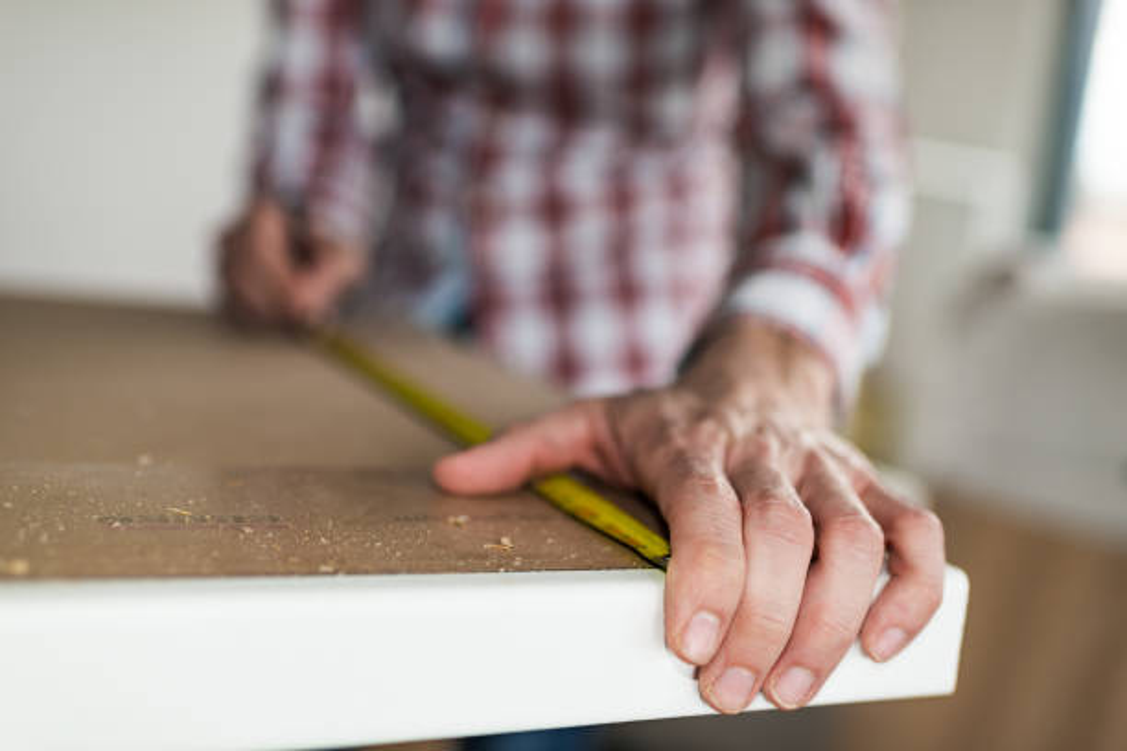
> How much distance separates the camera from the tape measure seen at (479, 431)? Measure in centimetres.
82.4 centimetres.
